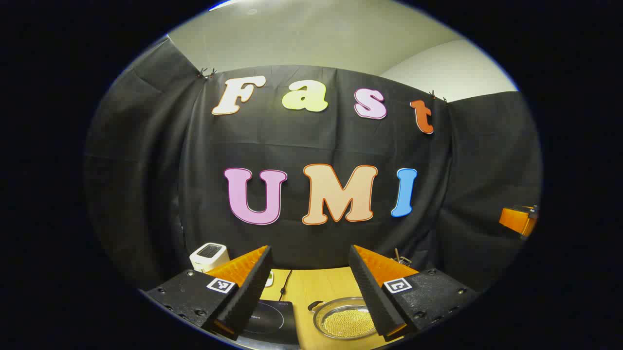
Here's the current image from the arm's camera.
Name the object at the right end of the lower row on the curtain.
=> A blue letter I
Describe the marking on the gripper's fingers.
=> Black-and-white square tags
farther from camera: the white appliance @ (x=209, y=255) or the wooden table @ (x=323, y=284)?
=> The wooden table.
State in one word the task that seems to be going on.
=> Cooking
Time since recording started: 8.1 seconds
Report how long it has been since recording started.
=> 8.1 seconds
